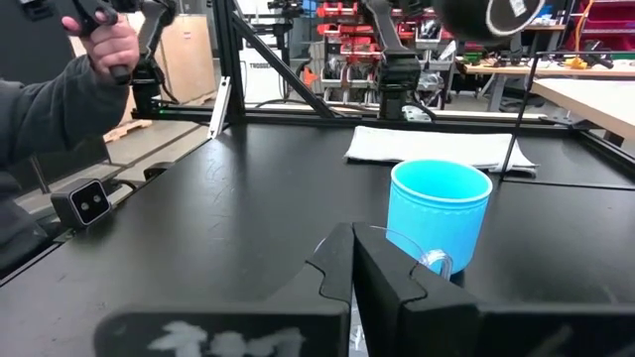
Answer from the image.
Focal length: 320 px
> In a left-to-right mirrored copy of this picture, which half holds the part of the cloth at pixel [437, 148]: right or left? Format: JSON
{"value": "left"}
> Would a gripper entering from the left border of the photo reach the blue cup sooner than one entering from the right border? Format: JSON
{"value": "no"}
